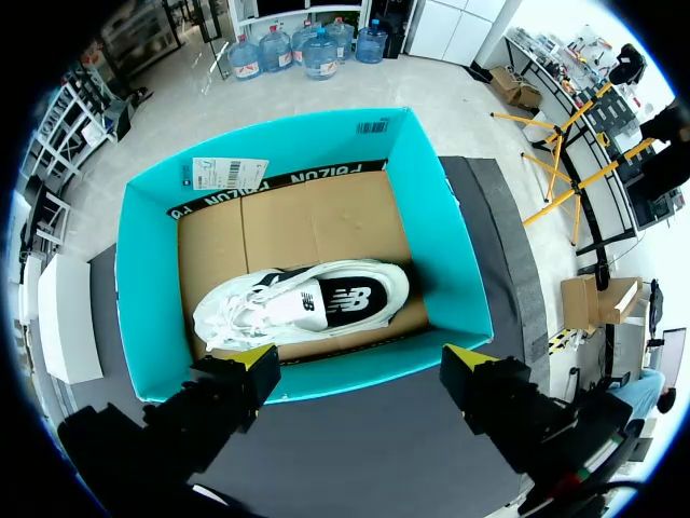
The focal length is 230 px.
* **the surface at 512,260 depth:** 38.2 centimetres.
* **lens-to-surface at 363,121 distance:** 23.9 centimetres.
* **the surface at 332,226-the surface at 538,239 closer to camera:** The surface at 332,226.
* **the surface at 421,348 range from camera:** 23.1 centimetres.
